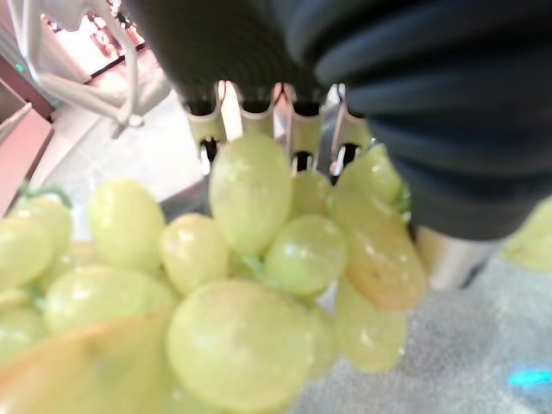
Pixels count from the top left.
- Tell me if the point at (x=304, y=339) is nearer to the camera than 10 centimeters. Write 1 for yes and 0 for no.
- 1
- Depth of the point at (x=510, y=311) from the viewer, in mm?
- 391 millimeters or so.
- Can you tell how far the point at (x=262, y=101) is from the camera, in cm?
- It's roughly 9.1 centimeters from the lens.
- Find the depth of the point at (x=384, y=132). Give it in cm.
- It's 6.1 centimeters away.
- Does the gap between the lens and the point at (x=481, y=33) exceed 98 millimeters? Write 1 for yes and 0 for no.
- 0
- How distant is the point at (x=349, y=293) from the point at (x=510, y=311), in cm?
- It's about 45.1 centimeters.
